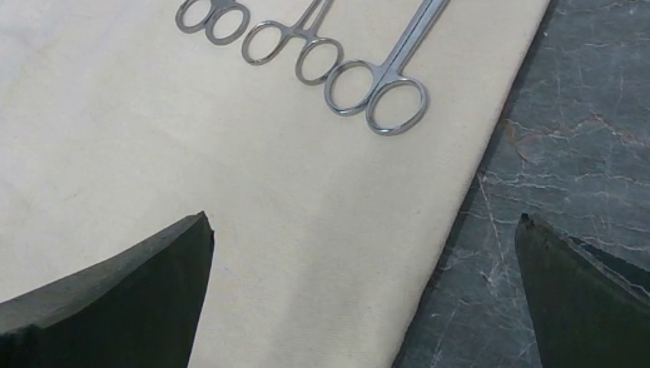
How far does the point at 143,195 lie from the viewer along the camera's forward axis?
289mm

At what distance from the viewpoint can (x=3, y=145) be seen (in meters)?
0.340

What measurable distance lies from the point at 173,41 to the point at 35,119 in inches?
3.83

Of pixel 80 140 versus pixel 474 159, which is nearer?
pixel 474 159

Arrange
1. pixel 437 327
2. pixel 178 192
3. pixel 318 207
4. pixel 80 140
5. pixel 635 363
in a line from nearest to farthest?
1. pixel 635 363
2. pixel 437 327
3. pixel 318 207
4. pixel 178 192
5. pixel 80 140

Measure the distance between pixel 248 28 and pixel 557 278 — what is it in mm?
243

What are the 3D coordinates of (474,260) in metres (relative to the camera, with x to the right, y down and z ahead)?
(0.062, 0.032, 0.220)

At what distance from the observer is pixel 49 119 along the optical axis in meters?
0.336

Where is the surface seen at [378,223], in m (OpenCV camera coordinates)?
(0.024, 0.017, 0.237)

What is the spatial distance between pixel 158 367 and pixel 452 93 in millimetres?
181

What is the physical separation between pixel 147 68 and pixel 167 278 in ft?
0.769

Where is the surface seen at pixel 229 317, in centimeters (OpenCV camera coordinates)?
(-4.1, 5.8, 24.5)

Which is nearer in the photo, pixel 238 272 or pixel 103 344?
pixel 103 344

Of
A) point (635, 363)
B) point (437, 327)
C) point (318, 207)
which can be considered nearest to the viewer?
point (635, 363)

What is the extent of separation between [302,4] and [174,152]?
10.8 centimetres

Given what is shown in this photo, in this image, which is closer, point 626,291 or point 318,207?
point 626,291

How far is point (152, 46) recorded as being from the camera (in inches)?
12.99

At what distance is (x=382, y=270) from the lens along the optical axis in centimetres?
22.8

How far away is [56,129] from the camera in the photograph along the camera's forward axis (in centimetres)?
33.0

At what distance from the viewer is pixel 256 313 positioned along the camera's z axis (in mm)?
241

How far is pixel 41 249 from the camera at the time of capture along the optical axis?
0.297 meters

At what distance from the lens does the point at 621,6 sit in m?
0.239

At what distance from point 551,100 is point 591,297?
15.8cm
